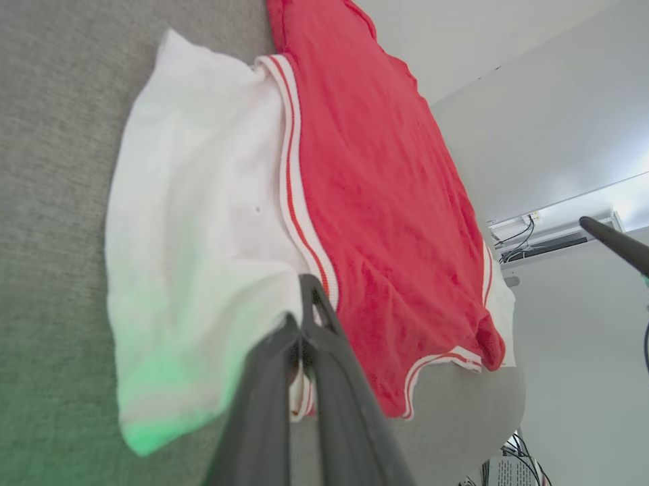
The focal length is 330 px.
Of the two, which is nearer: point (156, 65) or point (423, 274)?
point (156, 65)

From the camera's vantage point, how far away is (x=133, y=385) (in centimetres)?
9.2

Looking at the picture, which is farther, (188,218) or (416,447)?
(416,447)

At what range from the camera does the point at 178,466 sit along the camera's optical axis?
0.346 ft

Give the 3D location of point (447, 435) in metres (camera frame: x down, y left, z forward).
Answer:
(0.142, -0.090, 0.253)

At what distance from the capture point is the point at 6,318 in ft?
0.25

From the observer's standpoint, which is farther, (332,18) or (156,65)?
(332,18)

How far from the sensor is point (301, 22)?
18.6 centimetres

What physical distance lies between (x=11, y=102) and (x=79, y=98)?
0.02m

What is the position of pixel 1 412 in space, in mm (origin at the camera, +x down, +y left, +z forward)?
(42, 79, 73)

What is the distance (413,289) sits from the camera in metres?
0.22

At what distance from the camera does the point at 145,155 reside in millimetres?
103

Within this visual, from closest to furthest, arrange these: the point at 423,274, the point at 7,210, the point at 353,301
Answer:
1. the point at 7,210
2. the point at 353,301
3. the point at 423,274

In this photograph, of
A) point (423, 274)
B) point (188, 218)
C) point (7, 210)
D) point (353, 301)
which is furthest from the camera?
point (423, 274)

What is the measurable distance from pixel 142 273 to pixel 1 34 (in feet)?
0.26

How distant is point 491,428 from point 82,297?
1.217 feet

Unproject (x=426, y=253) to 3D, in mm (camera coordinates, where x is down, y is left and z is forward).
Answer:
(7, -74, 252)

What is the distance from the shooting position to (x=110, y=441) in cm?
9.1

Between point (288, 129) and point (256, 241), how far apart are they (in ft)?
0.19

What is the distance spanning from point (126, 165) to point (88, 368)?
62 mm

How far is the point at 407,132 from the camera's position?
270mm

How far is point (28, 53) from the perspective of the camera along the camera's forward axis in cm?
8.6

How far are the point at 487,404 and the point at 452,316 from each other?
0.447ft
